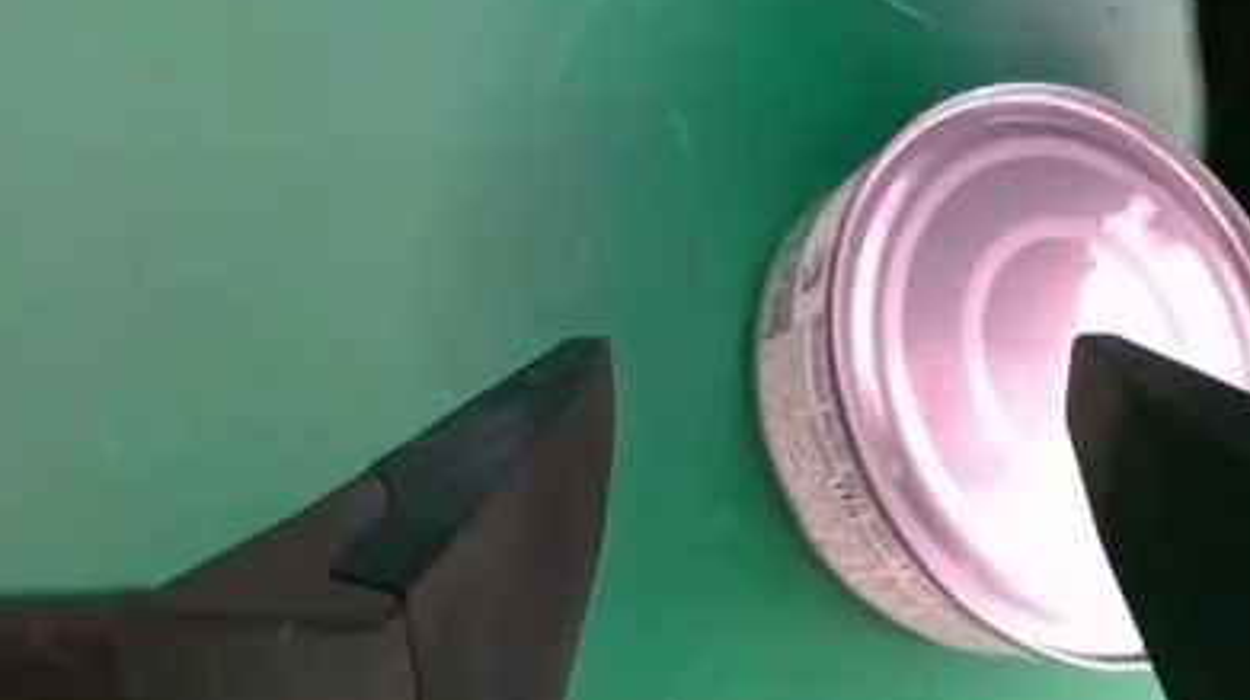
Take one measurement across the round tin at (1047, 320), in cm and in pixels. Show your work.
Actual size ≈ 8.6 cm
Edges: (868, 598), (1166, 136)
Apparent size = √((1166 − 868)² + (598 − 136)²) = 550 px
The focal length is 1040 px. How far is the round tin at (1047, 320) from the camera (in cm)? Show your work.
Distance from the camera = focal length × actual size / apparent size = 1040 × 8.6 / 550 = 16.3 cm
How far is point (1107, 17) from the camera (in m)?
0.224
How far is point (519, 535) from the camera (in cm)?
7.7
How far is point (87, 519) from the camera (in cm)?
12.7
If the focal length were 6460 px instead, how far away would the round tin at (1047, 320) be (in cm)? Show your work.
Distance from the camera = focal length × actual size / apparent size = 6460 × 8.6 / 550 = 101.0 cm
